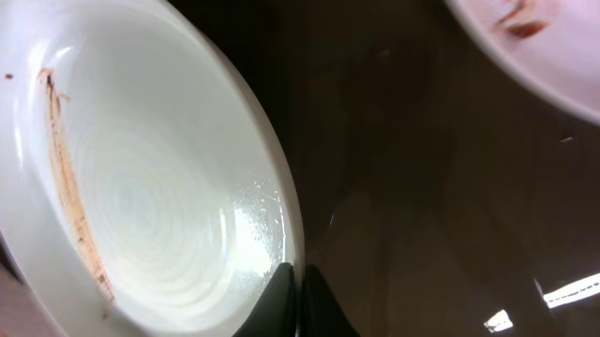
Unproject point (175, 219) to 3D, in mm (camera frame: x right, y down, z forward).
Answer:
(-57, 24, 141)

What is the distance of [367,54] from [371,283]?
9.7 centimetres

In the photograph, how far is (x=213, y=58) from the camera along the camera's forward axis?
11.6 cm

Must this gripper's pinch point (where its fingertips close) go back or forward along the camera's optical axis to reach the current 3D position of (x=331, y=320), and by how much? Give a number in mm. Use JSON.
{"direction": "back", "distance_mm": 34}

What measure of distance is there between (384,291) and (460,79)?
94 mm

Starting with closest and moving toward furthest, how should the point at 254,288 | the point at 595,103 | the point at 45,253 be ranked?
the point at 595,103 → the point at 254,288 → the point at 45,253

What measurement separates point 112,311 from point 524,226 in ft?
0.657

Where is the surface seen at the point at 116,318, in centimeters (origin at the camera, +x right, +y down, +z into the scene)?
(-9.8, 8.2, 16.3)

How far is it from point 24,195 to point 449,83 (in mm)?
207

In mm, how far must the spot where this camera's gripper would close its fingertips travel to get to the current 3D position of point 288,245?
31

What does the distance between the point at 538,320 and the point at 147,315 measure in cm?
17.9

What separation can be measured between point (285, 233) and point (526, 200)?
9.1 cm

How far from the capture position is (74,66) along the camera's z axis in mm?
132

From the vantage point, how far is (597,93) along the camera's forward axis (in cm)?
9.3

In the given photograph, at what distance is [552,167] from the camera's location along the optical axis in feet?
0.340

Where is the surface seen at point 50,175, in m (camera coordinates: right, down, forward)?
(-0.126, 0.004, 0.154)

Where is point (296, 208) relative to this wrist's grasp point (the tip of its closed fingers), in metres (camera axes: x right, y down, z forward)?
(0.000, -0.017, 0.034)

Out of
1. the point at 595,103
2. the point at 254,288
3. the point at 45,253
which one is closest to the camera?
the point at 595,103

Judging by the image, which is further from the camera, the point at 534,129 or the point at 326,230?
the point at 326,230

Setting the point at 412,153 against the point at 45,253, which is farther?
the point at 45,253

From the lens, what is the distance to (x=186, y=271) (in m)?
0.144

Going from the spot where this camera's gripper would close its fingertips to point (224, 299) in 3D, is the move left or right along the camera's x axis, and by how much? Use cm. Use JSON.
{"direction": "left", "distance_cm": 3.3}

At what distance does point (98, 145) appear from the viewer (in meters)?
0.143

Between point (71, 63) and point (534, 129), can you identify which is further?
point (71, 63)

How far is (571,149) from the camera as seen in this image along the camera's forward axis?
0.330 ft

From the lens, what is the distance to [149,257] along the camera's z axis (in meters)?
0.151

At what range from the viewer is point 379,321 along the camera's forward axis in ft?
0.467
